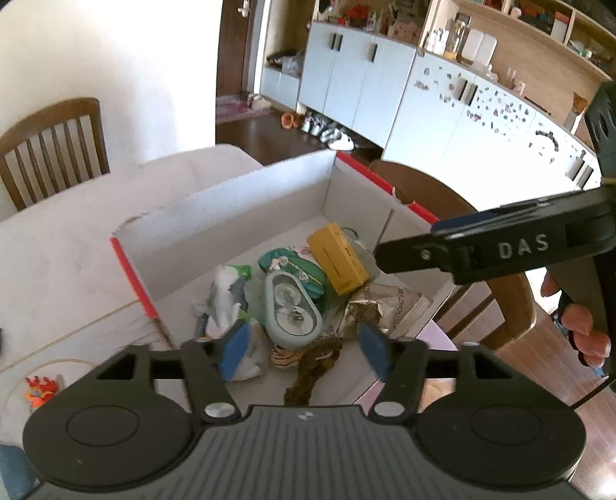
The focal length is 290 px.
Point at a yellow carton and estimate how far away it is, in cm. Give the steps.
Location: (338, 259)
Edges: (319, 229), (355, 289)
Size in the image = sqrt((355 - 319)^2 + (289 - 229)^2) = 70 px
True size: about 7.2 cm
Depth = focal length * true size / size in the image = 290 * 7.2 / 70 = 29.8 cm
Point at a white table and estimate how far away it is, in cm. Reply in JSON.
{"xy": [58, 246], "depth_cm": 30.1}
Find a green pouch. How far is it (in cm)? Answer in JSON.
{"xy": [297, 265], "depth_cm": 29.8}
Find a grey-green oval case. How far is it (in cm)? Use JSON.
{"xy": [293, 308], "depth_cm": 25.8}
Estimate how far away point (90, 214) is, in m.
0.351
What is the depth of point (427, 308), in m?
0.270
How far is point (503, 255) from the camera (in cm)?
9.4
